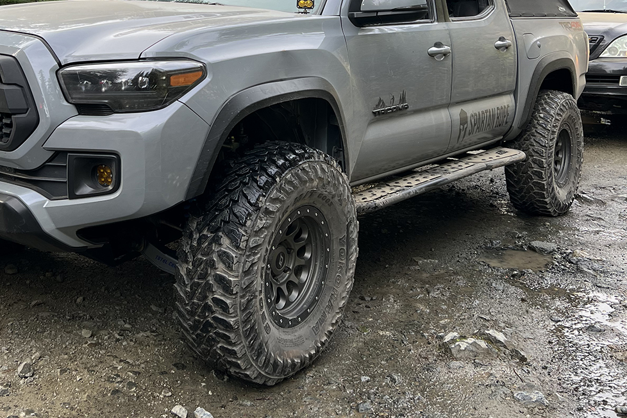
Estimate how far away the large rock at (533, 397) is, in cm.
291.0
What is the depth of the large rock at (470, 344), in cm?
334.4
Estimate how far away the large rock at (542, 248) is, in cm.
483.6
